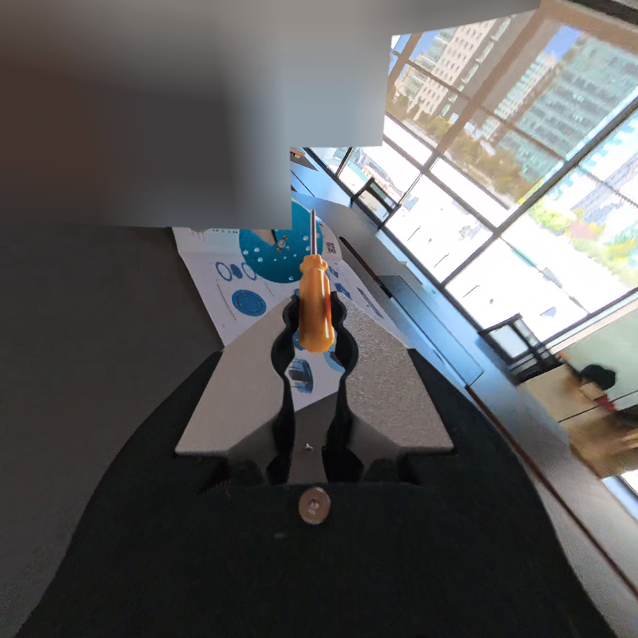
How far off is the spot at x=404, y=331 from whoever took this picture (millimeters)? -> 444 millimeters
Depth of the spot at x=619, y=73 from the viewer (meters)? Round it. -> 2.23 meters
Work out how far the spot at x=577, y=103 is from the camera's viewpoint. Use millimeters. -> 2435 millimeters
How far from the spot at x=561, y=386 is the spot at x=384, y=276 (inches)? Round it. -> 109 inches
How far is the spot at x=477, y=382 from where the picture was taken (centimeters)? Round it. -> 46 centimeters
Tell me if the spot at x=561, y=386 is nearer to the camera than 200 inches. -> yes
